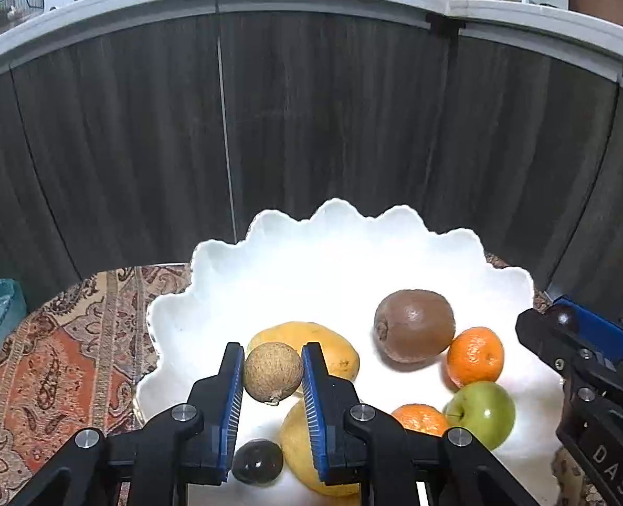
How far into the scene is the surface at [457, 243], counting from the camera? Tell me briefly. 0.264 m, roughly.
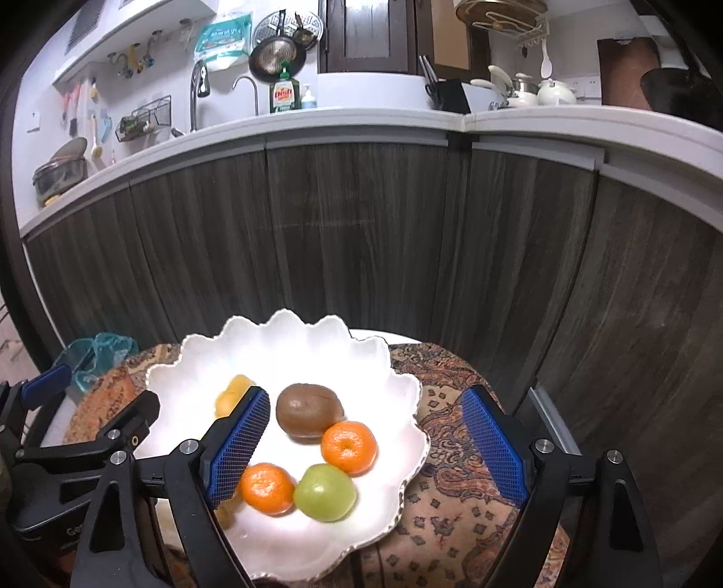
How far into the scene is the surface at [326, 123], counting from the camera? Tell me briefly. 0.467 m, roughly.
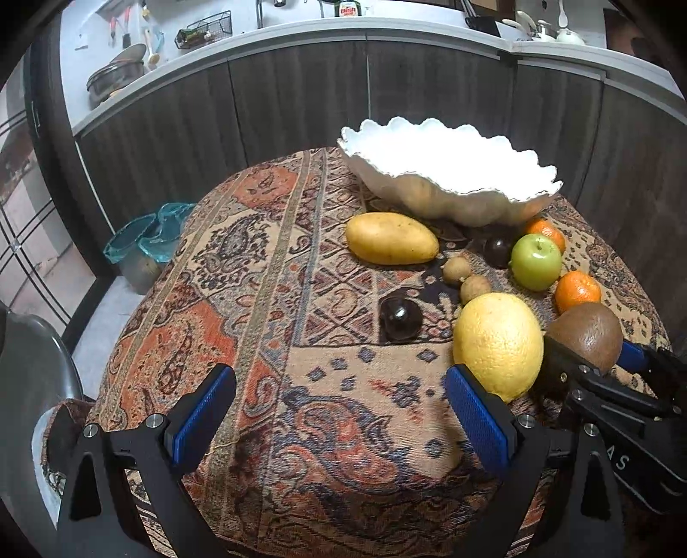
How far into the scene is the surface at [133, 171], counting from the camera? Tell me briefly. 0.733 m, roughly.
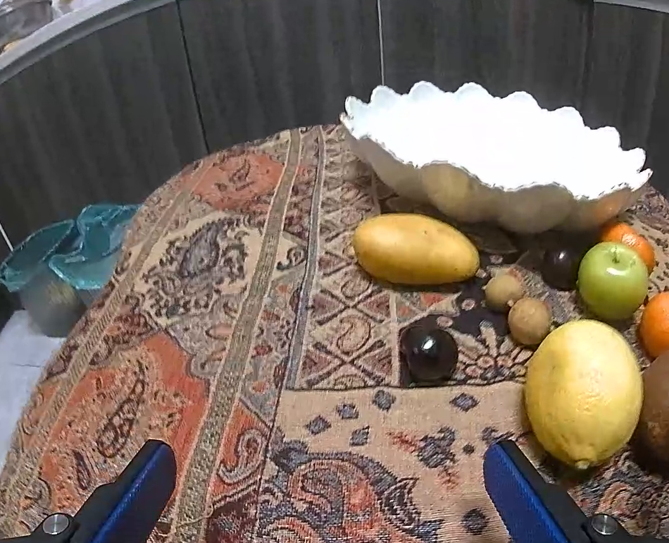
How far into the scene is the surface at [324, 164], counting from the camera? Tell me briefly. 0.398 m, roughly.
